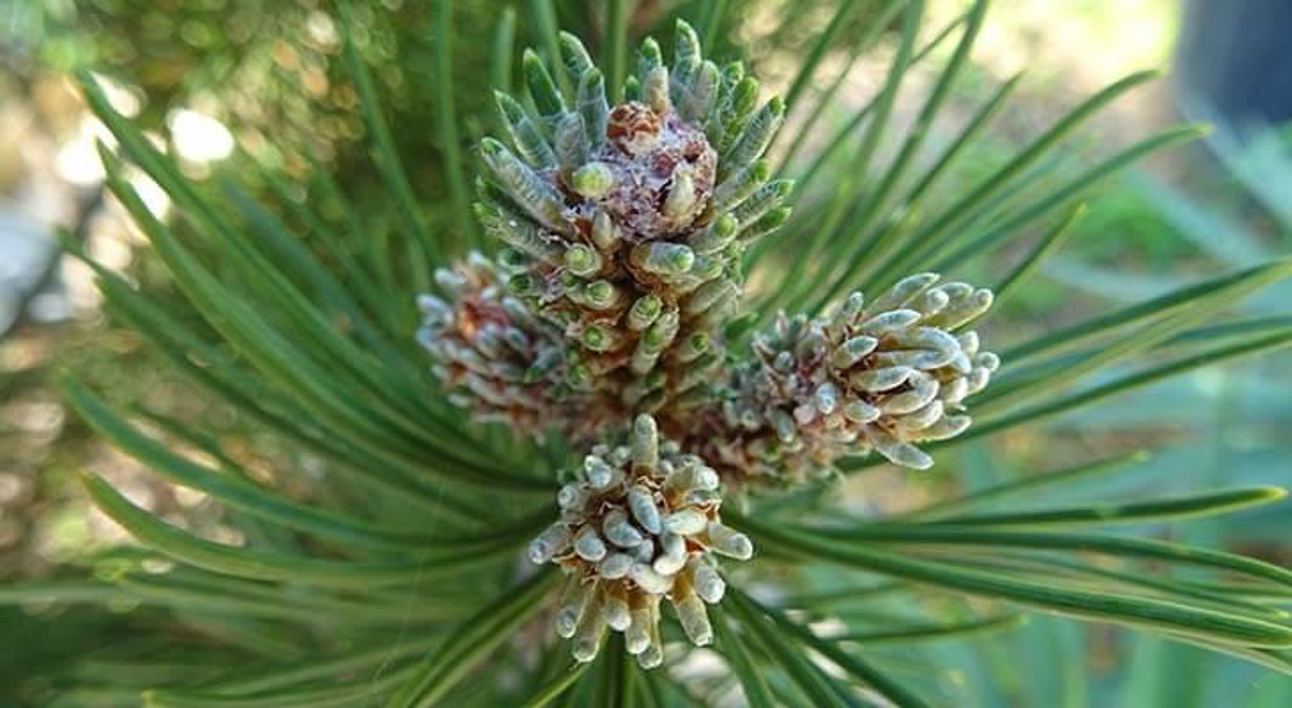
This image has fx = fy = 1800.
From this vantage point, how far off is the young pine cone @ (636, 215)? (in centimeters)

16.2

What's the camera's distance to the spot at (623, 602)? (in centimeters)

16.2

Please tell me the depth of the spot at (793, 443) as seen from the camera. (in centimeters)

18.6

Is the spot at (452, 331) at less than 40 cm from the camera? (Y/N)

Y.

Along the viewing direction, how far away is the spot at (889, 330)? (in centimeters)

17.0

